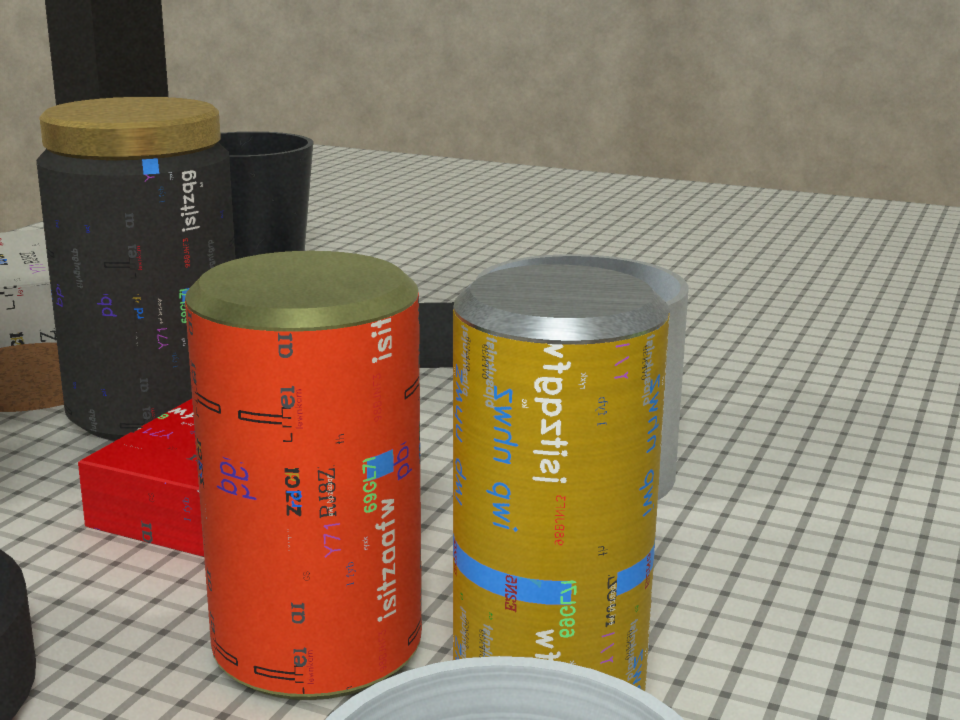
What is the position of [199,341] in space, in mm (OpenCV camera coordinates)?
(-77, -5, 345)

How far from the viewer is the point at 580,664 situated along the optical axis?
0.317m

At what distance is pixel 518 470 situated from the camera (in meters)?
0.300

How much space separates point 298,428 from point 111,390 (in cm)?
22.3

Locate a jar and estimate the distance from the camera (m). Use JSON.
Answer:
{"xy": [130, 248], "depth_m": 0.513}

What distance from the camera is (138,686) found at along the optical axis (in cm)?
38.0

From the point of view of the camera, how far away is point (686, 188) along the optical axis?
1039 millimetres

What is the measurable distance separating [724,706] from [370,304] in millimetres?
159

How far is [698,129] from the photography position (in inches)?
117.74

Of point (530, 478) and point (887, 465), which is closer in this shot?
point (530, 478)

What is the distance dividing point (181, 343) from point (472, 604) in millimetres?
255

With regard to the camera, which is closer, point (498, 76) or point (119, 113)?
point (119, 113)

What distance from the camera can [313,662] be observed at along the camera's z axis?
14.39 inches

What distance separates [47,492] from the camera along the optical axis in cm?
50.3

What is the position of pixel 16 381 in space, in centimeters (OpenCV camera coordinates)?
(-22.2, 1.0, 60.5)

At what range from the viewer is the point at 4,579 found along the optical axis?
0.371m

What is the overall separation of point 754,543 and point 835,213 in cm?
55.1

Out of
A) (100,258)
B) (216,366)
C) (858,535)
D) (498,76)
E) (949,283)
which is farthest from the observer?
(498,76)
